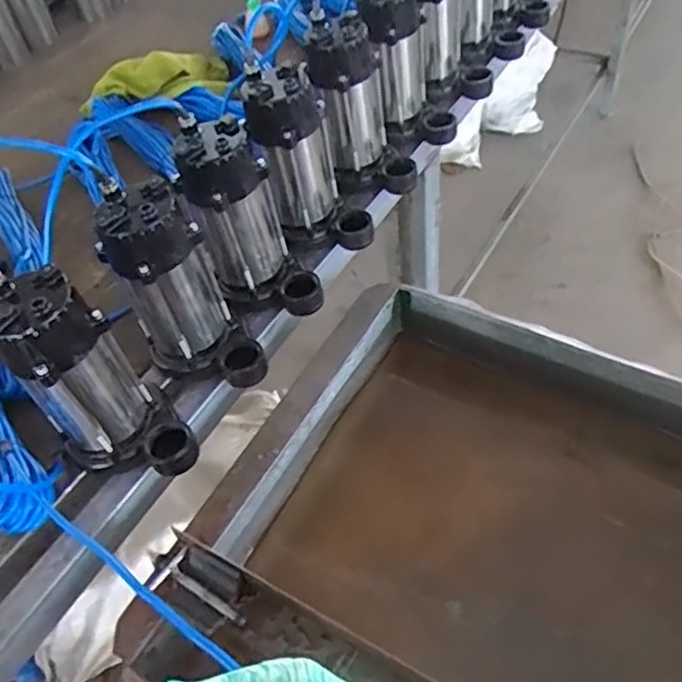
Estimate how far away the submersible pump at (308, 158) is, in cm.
87.7
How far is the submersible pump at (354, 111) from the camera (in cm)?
94.6
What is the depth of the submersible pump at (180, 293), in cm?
73.8
